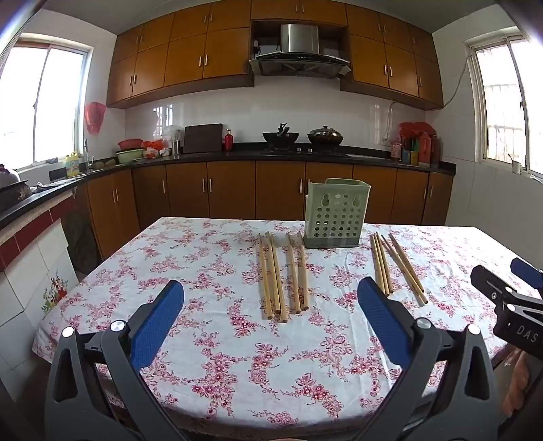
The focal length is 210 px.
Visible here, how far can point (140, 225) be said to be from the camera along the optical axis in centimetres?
169.3

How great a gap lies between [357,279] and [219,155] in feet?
4.739

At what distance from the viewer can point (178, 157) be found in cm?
159.3

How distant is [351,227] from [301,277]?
16.8 cm

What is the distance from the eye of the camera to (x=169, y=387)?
0.139m

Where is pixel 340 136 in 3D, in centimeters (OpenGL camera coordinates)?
(58.2, 69.7, -157.9)

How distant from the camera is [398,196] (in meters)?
1.511

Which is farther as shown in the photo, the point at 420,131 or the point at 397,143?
the point at 397,143

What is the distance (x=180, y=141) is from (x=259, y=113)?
2.781ft

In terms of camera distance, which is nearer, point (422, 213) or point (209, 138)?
point (422, 213)

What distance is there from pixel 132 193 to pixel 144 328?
1.925m

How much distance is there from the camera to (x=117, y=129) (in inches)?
69.77

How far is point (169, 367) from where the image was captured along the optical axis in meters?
0.162

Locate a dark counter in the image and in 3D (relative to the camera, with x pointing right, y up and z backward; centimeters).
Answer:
[238,156], at (-24.0, 46.9, -147.4)

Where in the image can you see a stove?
(303,151)

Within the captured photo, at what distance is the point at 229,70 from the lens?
1391 mm

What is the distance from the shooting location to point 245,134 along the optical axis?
1.923 m

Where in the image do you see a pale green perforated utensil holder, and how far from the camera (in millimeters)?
(334,214), 408 millimeters

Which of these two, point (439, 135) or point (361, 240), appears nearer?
point (361, 240)

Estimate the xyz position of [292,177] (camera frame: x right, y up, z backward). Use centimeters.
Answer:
(15.7, 31.3, -151.0)
